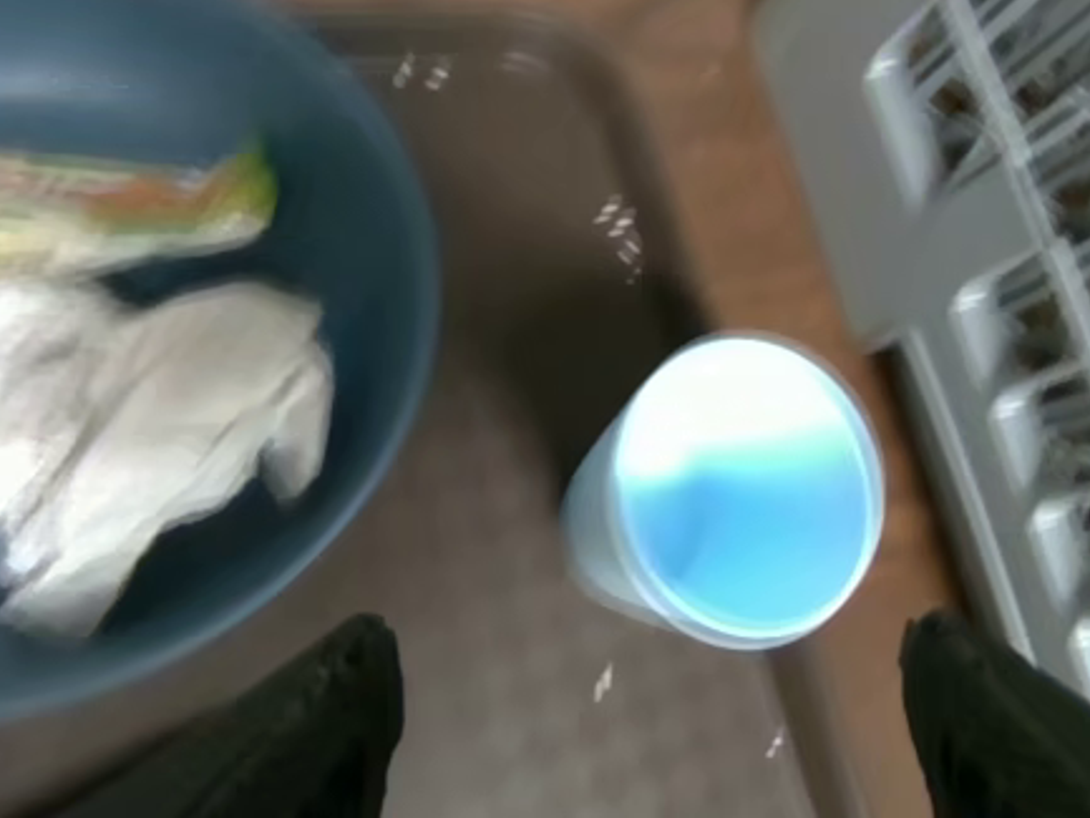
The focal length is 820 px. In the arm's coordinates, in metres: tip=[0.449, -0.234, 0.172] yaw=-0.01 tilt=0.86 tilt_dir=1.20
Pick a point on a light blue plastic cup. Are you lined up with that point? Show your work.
Light blue plastic cup: pixel (726, 494)
Going straight down, the gripper lands at: (421, 650)
Offset right in the picture ≈ 0.079 m
Offset up in the picture ≈ 0.046 m
Picture right, in the arm's axes = (cos(yaw), sin(yaw)) = (cos(-0.01), sin(-0.01)) = (1.000, -0.010)
Picture up, in the arm's axes = (-sin(yaw), cos(yaw)) = (0.010, 1.000)
Move = offset right × picture right + offset up × picture up = 0.079 × (1.000, -0.010) + 0.046 × (0.010, 1.000) = (0.079, 0.045) m
Target = tip + move = (0.449, -0.234) + (0.079, 0.045) = (0.528, -0.189) m
Length of the move = √(0.079² + 0.045²) = 0.091 m
Lined up (within 0.02 m)? 0.091 ≥ 0.02, so no
